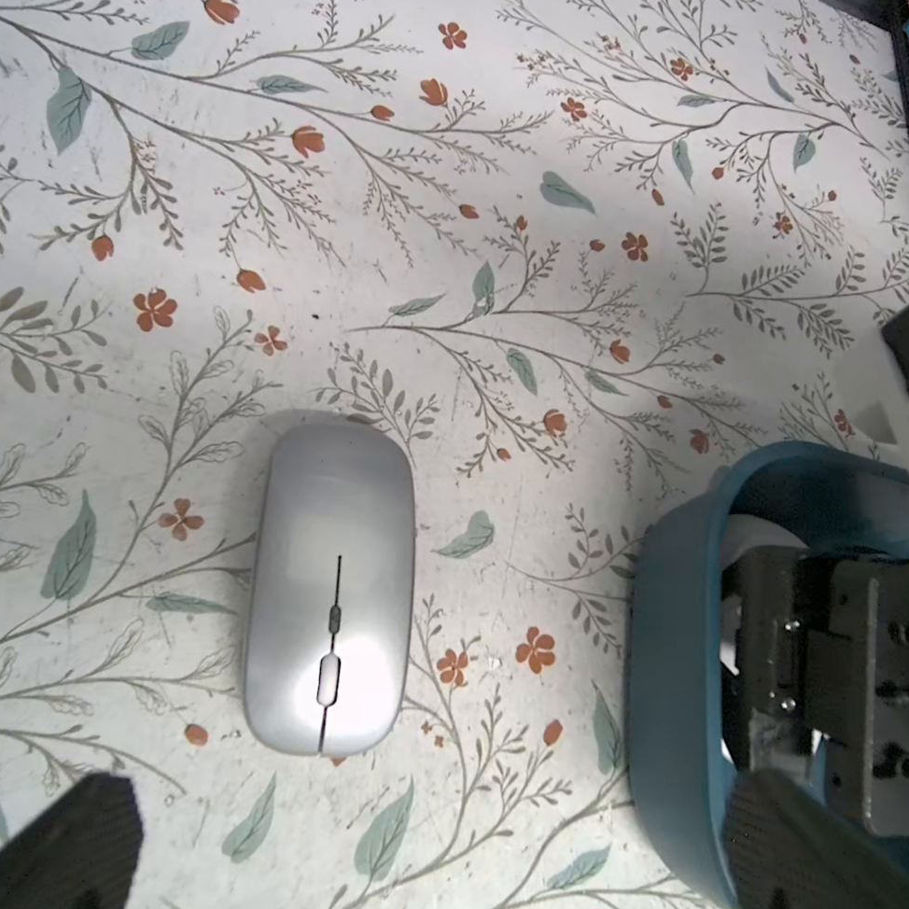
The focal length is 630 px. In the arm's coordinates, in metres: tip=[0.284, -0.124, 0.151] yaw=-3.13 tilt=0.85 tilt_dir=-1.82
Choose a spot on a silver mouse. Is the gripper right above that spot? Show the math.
Silver mouse: pixel (332, 585)
Spot straight below the gripper: (319, 741)
Gap right in the picture ≈ 0.001 m
Gap up in the picture ≈ 0.046 m
Picture right, in the arm's axes = (cos(yaw), sin(yaw)) = (cos(-3.13), sin(-3.13)) = (-1.000, -0.012)
Picture up, in the arm's axes = (-sin(yaw), cos(yaw)) = (0.012, -1.000)
Move = gap right × picture right + gap up × picture up = 0.001 × (-1.000, -0.012) + 0.046 × (0.012, -1.000) = (0.000, -0.046) m
Target = tip + move = (0.284, -0.124) + (0.000, -0.046) = (0.284, -0.170) m
Distance to move = √(0.000² + (-0.046)²) = 0.046 m
Lined up (within 0.02 m)? 0.046 ≥ 0.02, so no
